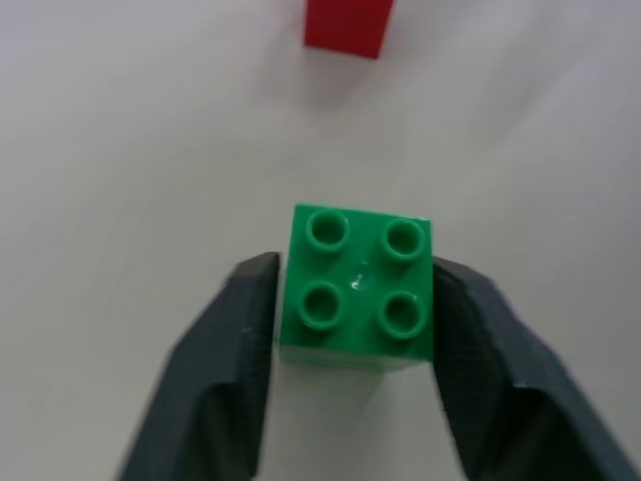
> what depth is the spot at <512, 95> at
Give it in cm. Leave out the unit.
15.2
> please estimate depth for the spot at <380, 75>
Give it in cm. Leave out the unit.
15.4
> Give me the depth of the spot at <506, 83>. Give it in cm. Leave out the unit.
15.4
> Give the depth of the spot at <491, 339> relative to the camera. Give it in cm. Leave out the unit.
6.5
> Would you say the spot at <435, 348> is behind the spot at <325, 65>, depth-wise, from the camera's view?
no
